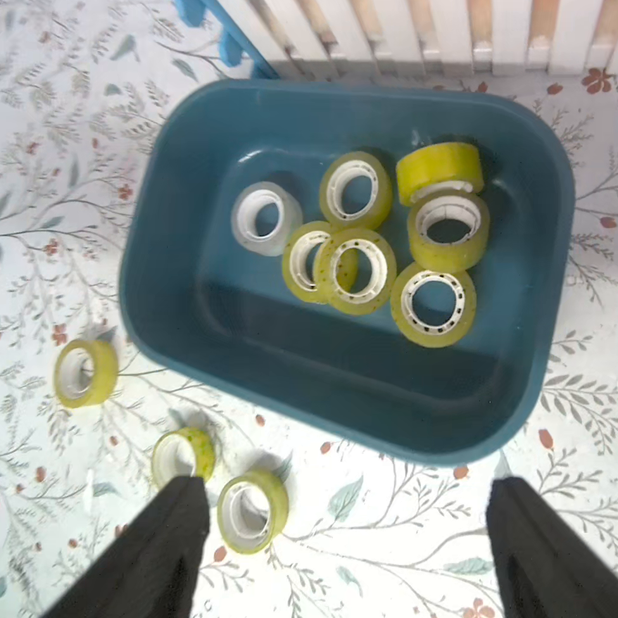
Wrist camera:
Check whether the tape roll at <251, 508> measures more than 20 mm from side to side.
Yes.
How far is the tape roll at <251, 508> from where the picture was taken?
28 cm.
